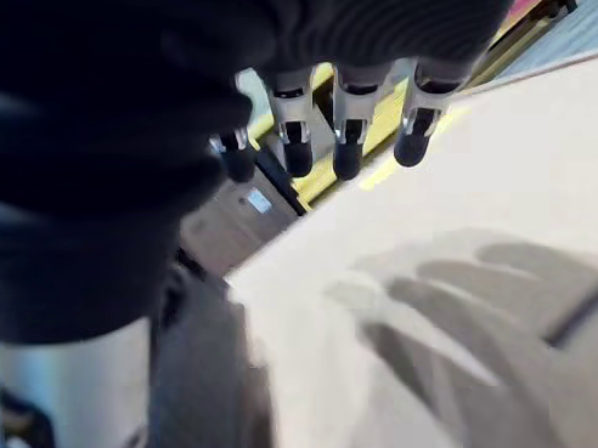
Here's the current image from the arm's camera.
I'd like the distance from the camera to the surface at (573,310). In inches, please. Approx. 4.6 in.
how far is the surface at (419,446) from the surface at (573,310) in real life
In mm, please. Approx. 62 mm.
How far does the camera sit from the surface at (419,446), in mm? Approx. 113 mm.
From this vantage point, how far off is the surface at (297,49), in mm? Approx. 99 mm.
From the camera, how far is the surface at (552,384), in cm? Approx. 10.3 cm.
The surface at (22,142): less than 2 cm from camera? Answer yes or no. No.
